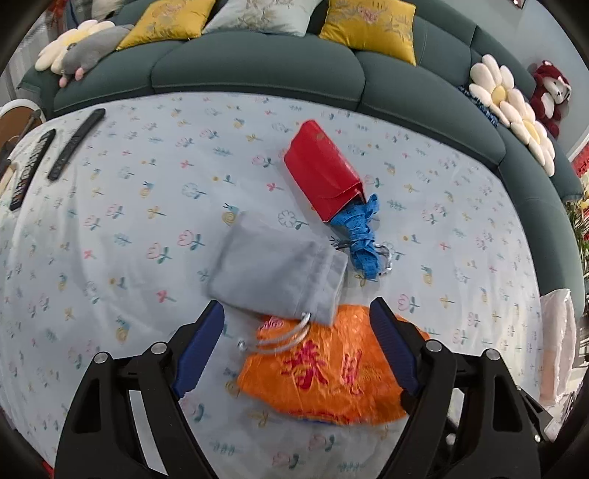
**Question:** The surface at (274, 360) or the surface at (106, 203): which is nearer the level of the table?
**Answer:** surface at (106, 203)

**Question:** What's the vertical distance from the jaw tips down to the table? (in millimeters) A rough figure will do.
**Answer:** 35

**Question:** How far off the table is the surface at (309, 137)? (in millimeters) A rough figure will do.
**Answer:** 33

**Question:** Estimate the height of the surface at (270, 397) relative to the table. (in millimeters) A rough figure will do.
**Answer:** 17

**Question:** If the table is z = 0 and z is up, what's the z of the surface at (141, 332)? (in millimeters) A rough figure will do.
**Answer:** 0

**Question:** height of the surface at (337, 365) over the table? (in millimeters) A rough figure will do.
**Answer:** 22

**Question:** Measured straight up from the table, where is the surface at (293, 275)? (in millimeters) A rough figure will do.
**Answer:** 18

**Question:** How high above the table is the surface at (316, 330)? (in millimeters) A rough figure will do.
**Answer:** 24

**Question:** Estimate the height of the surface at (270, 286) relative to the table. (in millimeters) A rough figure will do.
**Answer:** 16

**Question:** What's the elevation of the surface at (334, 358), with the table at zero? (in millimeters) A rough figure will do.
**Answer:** 22

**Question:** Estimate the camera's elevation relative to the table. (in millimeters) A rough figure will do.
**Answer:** 166

